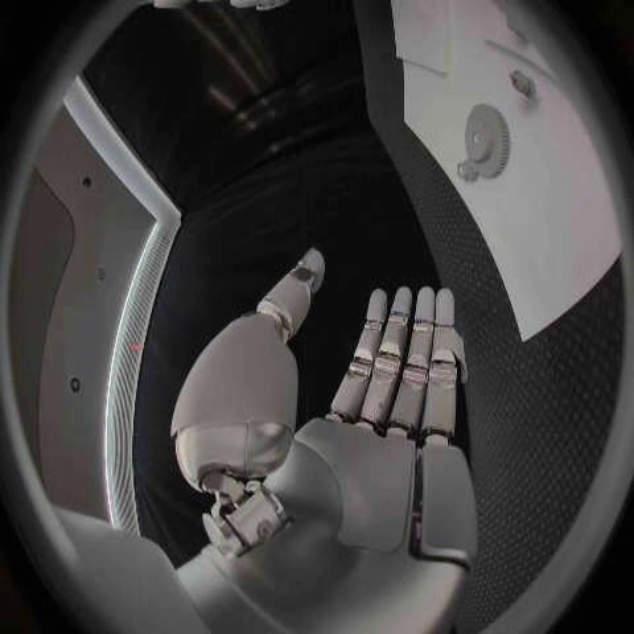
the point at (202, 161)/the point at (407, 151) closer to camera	the point at (407, 151)
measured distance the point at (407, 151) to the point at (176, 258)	1650 millimetres
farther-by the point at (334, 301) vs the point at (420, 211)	387 millimetres
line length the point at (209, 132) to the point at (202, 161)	235 millimetres
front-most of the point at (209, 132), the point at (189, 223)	the point at (209, 132)
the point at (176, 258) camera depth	1196 millimetres
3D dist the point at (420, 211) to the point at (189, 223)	1762 millimetres
